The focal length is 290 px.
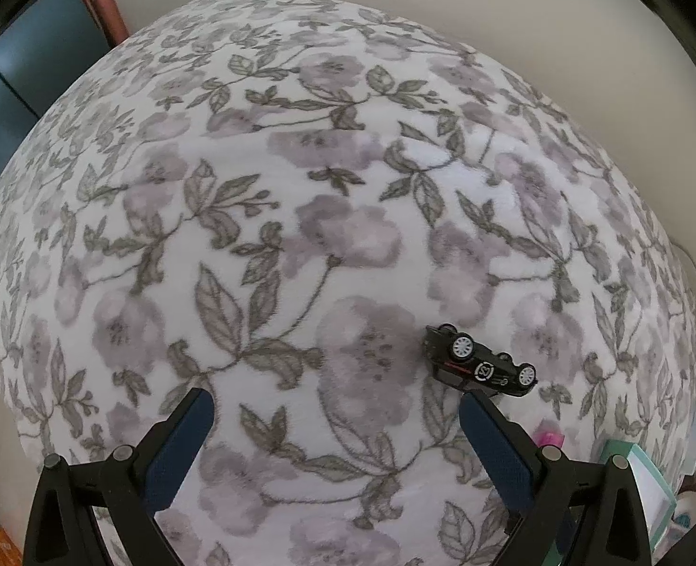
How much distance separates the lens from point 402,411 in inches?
5.99

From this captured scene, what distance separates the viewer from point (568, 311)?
0.171 metres

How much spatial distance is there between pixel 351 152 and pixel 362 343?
0.128 m

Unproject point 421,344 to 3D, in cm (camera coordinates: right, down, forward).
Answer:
(4.3, 3.5, 16.3)

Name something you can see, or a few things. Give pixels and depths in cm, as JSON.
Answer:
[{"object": "toy car", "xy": [481, 364], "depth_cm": 13.2}]

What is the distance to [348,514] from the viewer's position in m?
0.133

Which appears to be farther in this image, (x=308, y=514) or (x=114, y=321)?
(x=114, y=321)

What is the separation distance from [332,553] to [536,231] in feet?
0.875

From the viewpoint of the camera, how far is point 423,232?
181 millimetres

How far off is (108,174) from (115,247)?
8.8 centimetres

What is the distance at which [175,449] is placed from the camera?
6.6 centimetres

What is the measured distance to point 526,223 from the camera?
18.7cm

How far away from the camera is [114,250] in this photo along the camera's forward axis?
169mm

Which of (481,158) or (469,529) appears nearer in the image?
(469,529)

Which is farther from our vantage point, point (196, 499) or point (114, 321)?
point (114, 321)

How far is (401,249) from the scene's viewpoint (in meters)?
0.177

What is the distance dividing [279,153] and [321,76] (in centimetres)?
11.4

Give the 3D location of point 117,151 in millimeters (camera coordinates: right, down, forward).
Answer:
(-221, -136, 196)
